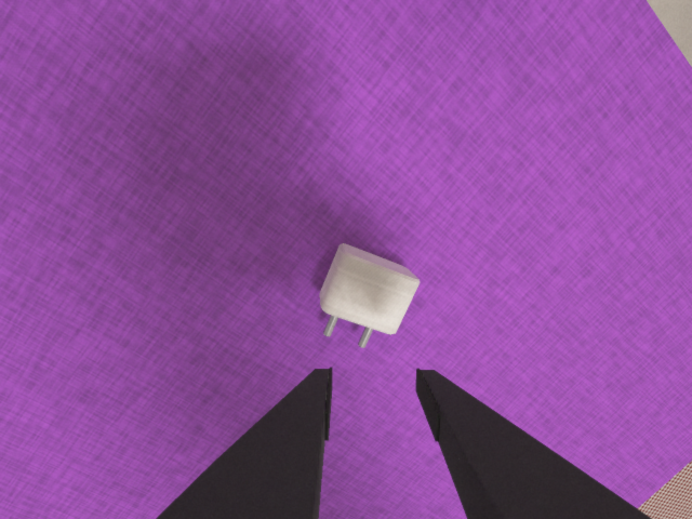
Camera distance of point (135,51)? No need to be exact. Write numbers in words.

five inches

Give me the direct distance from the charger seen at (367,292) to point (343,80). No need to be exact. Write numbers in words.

four inches

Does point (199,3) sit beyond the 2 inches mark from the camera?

yep

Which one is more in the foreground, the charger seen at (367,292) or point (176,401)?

the charger seen at (367,292)

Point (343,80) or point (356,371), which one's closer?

point (343,80)

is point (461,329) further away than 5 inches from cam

yep

